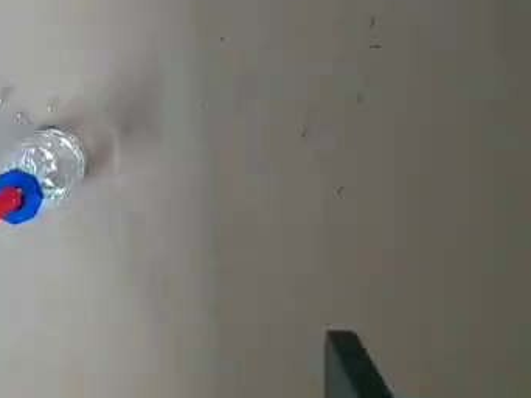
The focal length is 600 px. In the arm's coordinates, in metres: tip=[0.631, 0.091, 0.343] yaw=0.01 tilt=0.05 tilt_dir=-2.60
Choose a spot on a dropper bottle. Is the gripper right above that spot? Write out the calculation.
Dropper bottle: at (30, 181)
Where the gripper would land: (194, 135)
Error right in the image ≈ -0.105 m
Error up in the image ≈ -0.014 m
Image right, in the arm's axes = (cos(yaw), sin(yaw)) = (cos(0.01), sin(0.01)) = (1.000, 0.010)
Image up, in the arm's axes = (-sin(yaw), cos(yaw)) = (-0.010, 1.000)
Move = error right × image right + error up × image up = -0.105 × (1.000, 0.010) + (-0.014) × (-0.010, 1.000) = (-0.105, -0.015) m
Target = tip + move = (0.631, 0.091) + (-0.105, -0.015) = (0.526, 0.076) m
Distance to move = √((-0.105)² + (-0.015)²) = 0.106 m
Lined up (within 0.02 m)? 0.106 ≥ 0.02, so no
